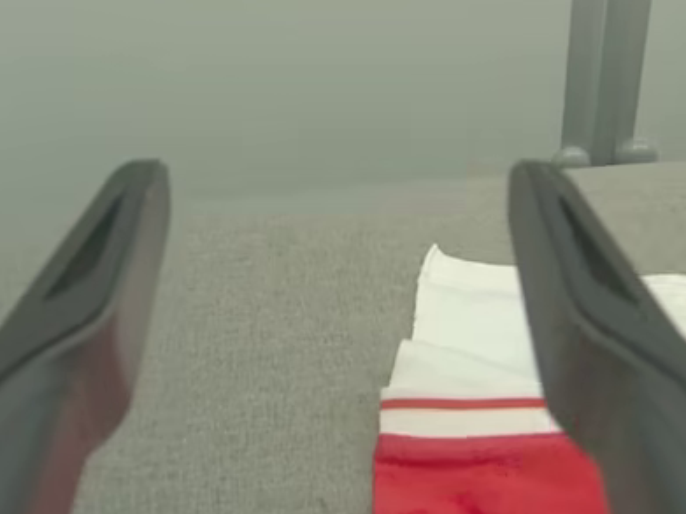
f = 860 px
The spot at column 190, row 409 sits 33.1 cm from the camera.
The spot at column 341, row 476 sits 30.1 cm from the camera.
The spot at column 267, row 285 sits 39.9 cm from the camera.
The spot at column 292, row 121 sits 76.5 cm from the camera.
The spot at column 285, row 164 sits 78.5 cm from the camera.
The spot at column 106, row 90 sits 72.4 cm from the camera.
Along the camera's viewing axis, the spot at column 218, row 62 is 72.5 cm out.
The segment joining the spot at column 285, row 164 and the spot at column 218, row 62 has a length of 11.6 cm.
